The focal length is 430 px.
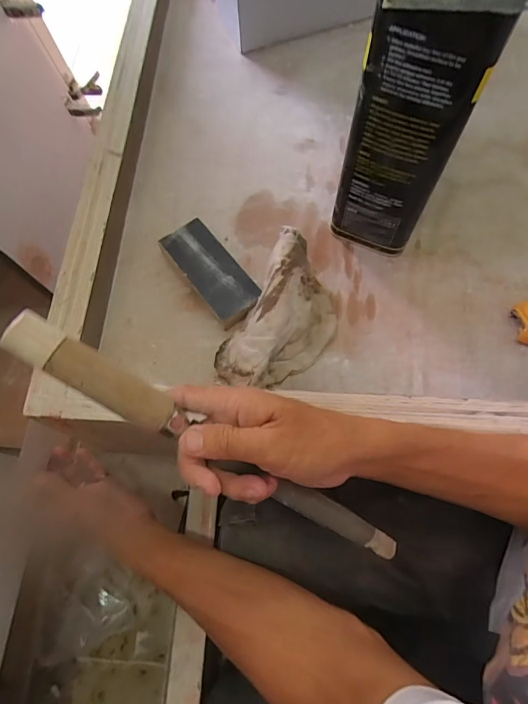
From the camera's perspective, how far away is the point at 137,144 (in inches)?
20.73

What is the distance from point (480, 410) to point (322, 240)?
244 millimetres

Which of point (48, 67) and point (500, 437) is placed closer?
point (500, 437)

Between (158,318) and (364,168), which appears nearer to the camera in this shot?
(364,168)

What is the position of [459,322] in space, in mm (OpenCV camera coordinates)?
(200, -30, 436)

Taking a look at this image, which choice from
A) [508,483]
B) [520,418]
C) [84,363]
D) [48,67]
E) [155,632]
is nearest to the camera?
[84,363]

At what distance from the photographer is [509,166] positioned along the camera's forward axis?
50.9 centimetres

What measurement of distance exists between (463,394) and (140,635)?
0.590 metres

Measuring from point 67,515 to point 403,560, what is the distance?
34.7 cm

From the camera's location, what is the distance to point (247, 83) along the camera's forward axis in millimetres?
572

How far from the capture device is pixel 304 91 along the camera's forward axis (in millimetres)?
561

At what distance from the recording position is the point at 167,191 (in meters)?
0.512

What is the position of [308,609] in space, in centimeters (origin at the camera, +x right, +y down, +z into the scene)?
(3.5, 20.0, 33.2)

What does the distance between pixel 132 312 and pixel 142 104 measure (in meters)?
0.296

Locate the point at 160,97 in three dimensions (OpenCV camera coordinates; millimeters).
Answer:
(-136, -336, 562)

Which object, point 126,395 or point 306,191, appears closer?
point 126,395

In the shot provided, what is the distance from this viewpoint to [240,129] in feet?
1.758

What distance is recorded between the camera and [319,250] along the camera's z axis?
1.556 feet

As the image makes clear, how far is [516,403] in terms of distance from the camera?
1.185ft

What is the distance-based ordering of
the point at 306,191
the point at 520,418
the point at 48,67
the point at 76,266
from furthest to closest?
1. the point at 48,67
2. the point at 306,191
3. the point at 76,266
4. the point at 520,418

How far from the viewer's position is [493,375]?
413 mm

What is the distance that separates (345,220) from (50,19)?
2.175 m
